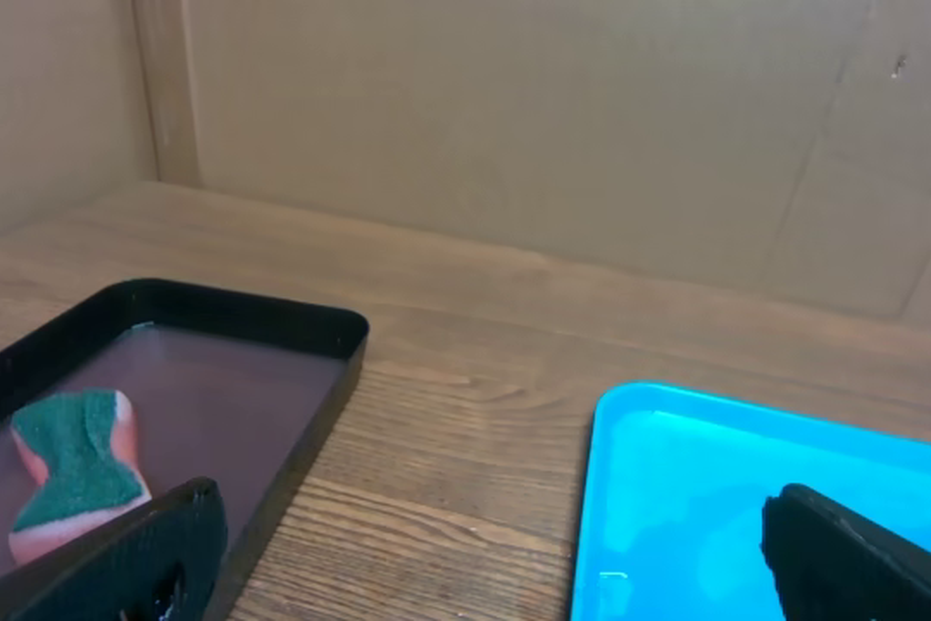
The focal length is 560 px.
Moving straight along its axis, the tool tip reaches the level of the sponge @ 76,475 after 126 mm.
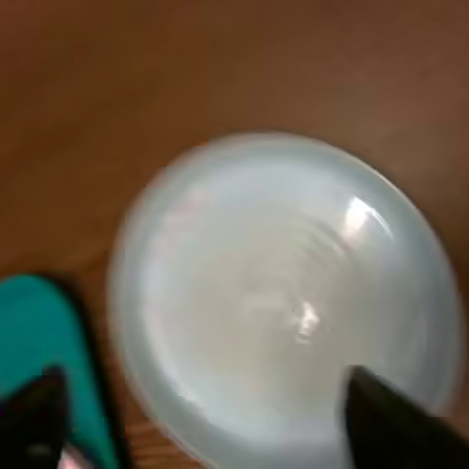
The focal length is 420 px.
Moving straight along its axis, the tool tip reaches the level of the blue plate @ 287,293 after 134 mm.
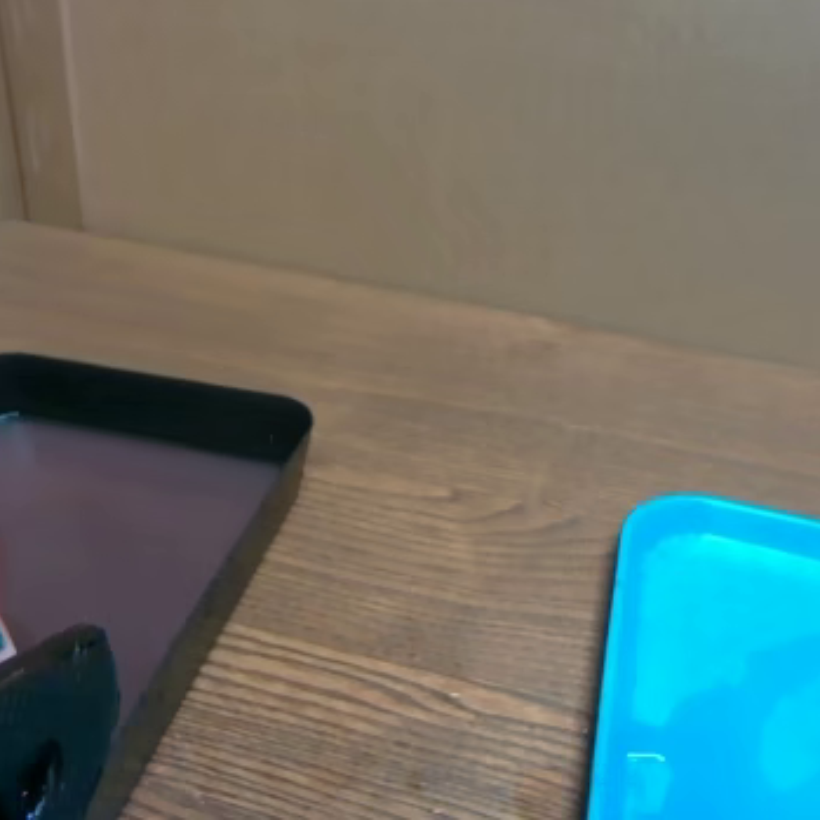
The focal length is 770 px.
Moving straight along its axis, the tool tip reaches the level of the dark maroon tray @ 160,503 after 232 mm.
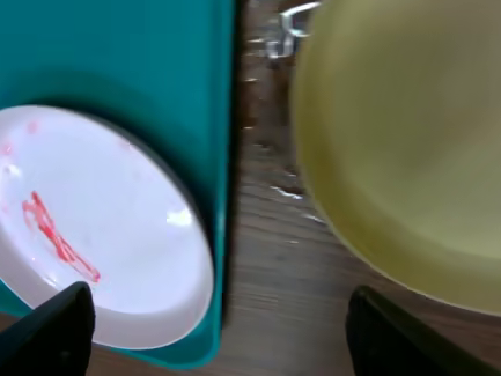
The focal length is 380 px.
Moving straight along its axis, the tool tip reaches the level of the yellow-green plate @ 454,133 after 88 mm.
